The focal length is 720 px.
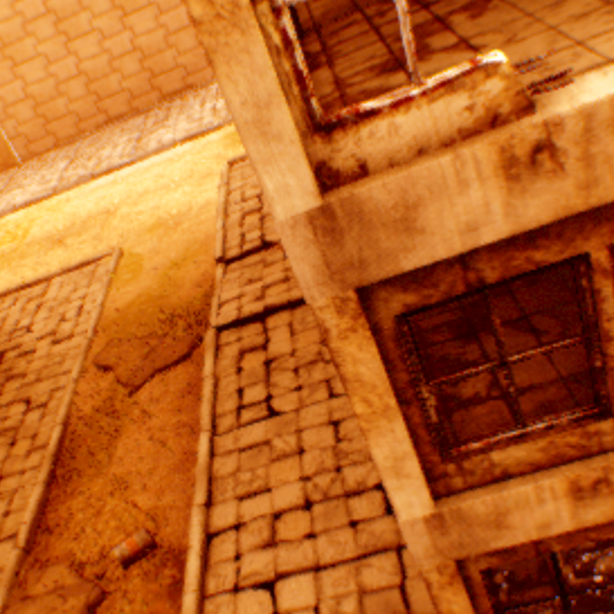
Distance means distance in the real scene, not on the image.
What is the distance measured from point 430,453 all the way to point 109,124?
155 ft

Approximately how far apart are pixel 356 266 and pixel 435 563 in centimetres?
316

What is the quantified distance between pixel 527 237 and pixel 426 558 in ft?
10.2

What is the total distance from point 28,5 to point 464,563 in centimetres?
4758

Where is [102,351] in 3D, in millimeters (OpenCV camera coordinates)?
(-7362, 1660, 25010)

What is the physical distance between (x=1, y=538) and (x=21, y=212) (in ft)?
85.2

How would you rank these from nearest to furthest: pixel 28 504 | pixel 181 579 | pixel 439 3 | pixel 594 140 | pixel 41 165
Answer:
pixel 594 140, pixel 439 3, pixel 181 579, pixel 28 504, pixel 41 165

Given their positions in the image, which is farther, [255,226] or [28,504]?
[255,226]

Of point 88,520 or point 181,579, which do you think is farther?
point 88,520

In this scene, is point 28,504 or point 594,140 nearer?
point 594,140

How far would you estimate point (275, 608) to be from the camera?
13515 millimetres

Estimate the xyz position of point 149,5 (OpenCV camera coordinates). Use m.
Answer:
(-10.05, -18.66, 45.54)

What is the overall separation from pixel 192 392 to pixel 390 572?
31.7 feet

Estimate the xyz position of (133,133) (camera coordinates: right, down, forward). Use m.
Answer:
(-11.00, -10.67, 44.92)

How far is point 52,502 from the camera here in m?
19.7

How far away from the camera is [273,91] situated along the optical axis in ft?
13.9

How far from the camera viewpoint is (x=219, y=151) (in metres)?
37.0

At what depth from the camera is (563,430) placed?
5923mm

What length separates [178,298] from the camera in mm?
26646

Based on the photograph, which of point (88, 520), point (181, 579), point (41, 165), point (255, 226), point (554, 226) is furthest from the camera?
point (41, 165)

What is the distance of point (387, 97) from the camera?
453cm

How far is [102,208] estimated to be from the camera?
36320mm

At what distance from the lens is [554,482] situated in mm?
6038
